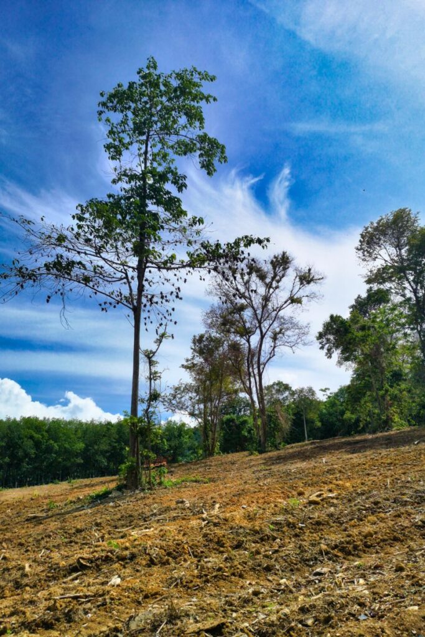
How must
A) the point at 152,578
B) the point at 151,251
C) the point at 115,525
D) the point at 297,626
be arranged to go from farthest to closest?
the point at 151,251, the point at 115,525, the point at 152,578, the point at 297,626

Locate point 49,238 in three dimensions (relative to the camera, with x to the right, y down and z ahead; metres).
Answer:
(-4.13, -2.03, 9.58)

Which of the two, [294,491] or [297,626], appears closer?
[297,626]

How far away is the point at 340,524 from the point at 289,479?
3385 millimetres

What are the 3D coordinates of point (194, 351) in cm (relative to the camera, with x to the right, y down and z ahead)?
(-120, 216, 2503)

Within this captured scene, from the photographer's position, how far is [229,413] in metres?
42.2

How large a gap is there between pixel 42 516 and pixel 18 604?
523cm

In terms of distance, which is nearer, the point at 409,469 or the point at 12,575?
the point at 12,575

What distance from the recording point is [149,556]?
3.87 meters

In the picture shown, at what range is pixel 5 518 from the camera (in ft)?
27.0

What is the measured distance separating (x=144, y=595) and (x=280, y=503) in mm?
2752

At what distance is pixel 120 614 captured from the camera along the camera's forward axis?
2766 mm

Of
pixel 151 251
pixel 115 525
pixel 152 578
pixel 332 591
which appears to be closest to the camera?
pixel 332 591

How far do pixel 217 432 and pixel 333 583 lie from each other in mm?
26034

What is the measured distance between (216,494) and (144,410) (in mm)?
3355

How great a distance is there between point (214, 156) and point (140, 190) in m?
2.75

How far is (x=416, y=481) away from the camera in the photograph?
5.52 m

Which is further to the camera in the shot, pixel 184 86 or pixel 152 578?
pixel 184 86

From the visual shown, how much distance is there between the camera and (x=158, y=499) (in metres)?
7.35

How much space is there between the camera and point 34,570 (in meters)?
4.11

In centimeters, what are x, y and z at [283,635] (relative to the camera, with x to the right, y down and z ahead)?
(44, 196, 234)

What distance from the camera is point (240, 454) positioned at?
20078mm

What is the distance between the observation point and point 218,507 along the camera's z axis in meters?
5.81
